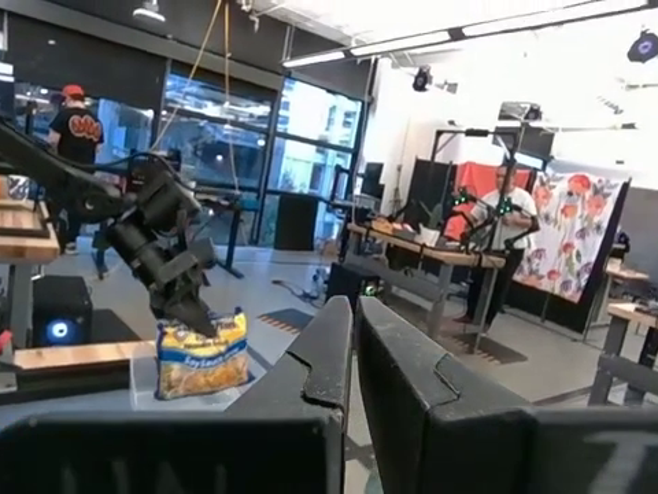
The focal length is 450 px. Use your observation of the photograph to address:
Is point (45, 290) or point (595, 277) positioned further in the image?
point (595, 277)

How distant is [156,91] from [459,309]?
3366 mm

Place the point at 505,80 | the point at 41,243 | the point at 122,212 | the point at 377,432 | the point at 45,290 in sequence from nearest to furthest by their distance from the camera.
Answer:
the point at 377,432 < the point at 122,212 < the point at 41,243 < the point at 45,290 < the point at 505,80

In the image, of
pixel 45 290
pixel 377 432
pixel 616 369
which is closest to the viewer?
pixel 377 432

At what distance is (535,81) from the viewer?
15.887 feet

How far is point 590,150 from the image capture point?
4754mm

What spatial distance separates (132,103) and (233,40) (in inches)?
48.74

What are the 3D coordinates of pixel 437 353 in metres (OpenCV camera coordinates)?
(0.018, 0.018, 0.076)

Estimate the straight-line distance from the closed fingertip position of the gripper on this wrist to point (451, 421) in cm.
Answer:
5.5

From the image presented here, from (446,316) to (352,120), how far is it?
9.268 ft

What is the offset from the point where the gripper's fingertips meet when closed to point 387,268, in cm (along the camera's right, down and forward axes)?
(44.8, 14.9, 346.8)

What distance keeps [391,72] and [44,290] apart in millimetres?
4364

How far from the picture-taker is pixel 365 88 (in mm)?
5321

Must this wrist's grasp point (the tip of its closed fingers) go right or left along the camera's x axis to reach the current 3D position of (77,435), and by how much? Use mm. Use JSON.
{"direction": "left", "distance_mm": 28}

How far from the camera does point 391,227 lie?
363.8 centimetres

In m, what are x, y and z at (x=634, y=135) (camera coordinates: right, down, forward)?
(3.042, -1.115, 4.512)

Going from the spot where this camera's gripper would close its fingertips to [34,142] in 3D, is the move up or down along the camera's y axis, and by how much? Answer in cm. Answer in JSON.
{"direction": "up", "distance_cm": 15.5}

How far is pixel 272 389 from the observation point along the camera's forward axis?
0.065 meters

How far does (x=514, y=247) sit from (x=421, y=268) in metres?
0.732

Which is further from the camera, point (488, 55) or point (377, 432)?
point (488, 55)

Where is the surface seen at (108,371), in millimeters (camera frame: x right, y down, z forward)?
(-382, 215, 771)

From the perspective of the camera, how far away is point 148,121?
4.191m

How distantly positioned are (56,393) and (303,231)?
473.3 centimetres

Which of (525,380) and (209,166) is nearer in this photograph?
(525,380)

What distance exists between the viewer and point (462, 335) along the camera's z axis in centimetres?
364.0

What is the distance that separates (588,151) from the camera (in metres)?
4.765

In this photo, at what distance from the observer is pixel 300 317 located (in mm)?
3608
